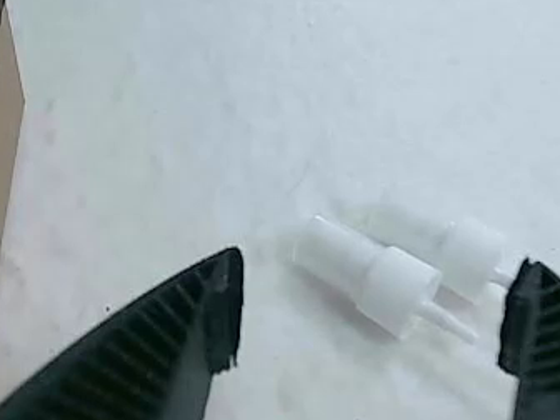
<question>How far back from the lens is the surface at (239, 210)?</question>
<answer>Depth: 25 cm.</answer>
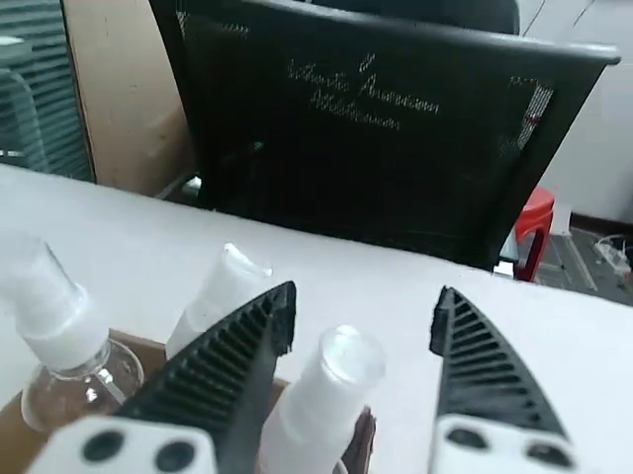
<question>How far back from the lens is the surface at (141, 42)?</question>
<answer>Depth: 106 cm.</answer>
